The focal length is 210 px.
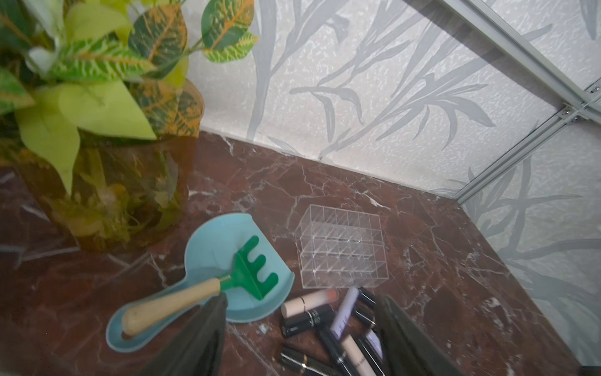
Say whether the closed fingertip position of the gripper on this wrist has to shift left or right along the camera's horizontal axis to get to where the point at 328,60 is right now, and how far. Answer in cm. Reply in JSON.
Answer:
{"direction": "right", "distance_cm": 6.2}

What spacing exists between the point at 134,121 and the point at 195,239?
20.1 centimetres

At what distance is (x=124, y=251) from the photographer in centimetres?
25.9

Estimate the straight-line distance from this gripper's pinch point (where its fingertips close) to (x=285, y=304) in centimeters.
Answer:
20.9

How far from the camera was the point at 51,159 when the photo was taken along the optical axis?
0.120 m

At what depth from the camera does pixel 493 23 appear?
0.400 meters

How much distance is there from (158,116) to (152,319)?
0.165 meters

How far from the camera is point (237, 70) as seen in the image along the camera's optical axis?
43.2 centimetres

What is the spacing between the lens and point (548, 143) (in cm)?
63.3

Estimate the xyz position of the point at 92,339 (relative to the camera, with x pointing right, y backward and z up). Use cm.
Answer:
(-20.0, -20.3, -13.8)

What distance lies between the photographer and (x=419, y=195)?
0.679 meters

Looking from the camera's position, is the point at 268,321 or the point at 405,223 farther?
the point at 405,223

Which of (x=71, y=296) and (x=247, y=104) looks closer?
(x=71, y=296)

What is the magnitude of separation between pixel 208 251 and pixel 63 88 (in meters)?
0.232

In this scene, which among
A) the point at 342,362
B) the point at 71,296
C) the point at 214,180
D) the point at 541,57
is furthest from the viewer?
the point at 541,57

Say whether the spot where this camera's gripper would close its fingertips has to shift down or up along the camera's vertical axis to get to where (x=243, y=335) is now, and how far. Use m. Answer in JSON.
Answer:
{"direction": "down", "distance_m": 0.117}

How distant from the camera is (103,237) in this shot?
0.776 feet

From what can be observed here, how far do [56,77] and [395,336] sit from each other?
0.651 ft

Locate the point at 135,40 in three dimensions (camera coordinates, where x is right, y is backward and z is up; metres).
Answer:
(-0.144, -0.185, 0.121)

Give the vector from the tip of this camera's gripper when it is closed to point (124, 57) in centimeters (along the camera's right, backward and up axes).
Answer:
(-9.5, -1.9, 11.6)

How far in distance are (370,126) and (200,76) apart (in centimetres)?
42.2

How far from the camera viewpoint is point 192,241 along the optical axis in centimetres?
28.0

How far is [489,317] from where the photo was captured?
449 mm

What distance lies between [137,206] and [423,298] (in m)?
0.496

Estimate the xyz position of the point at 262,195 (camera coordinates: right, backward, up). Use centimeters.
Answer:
(-7.1, -41.2, -1.5)

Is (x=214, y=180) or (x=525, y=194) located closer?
(x=214, y=180)

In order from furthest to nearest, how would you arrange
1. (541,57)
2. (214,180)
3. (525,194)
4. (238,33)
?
(525,194) > (541,57) > (214,180) > (238,33)
